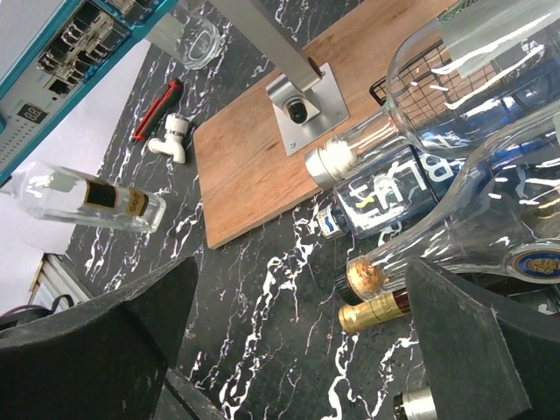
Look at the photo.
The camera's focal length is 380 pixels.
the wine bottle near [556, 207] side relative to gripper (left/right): right
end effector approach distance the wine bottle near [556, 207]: 34 millimetres
